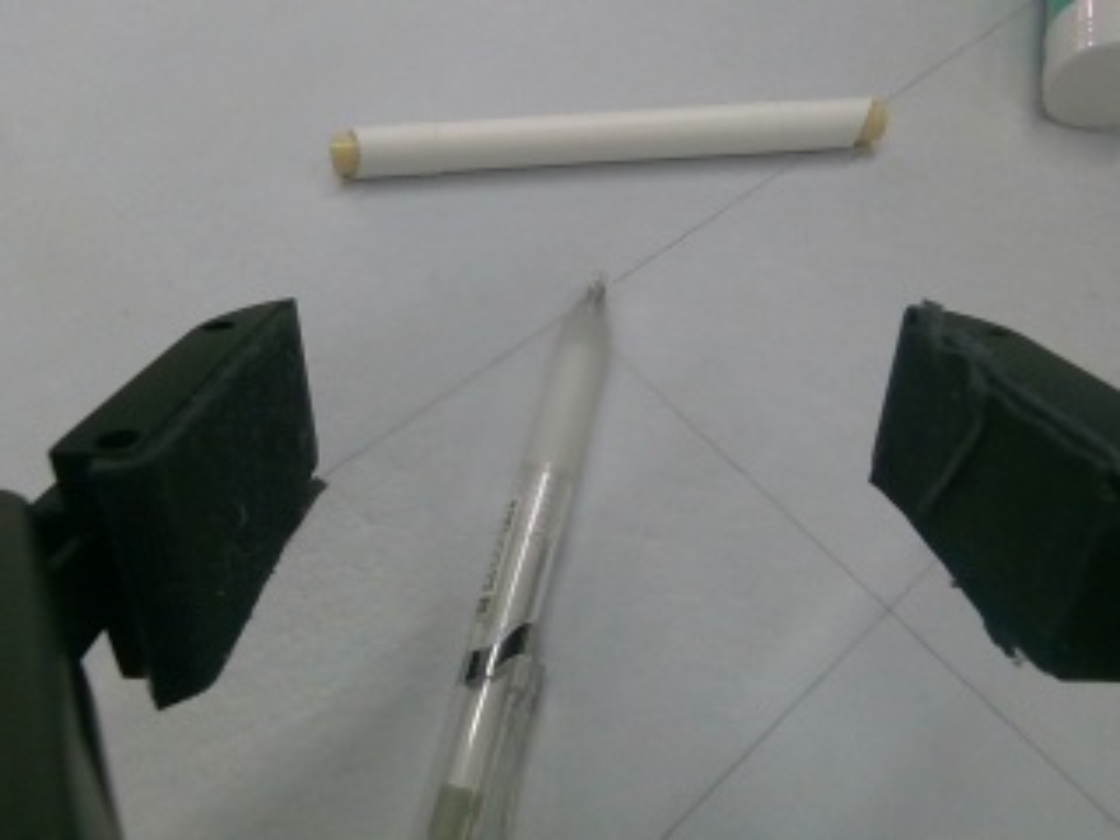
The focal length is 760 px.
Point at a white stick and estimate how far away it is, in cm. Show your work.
Location: (607, 138)
Edge pixels: (330, 155), (886, 121)
Apparent size = √((886 − 330)² + (155 − 121)²) = 557 px
Physical size ≈ 14.6 cm
Depth = focal length × physical size / apparent size = 760 × 14.6 / 557 = 19.9 cm
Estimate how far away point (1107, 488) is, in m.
0.066
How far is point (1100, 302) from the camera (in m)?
0.179
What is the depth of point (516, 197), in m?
0.199
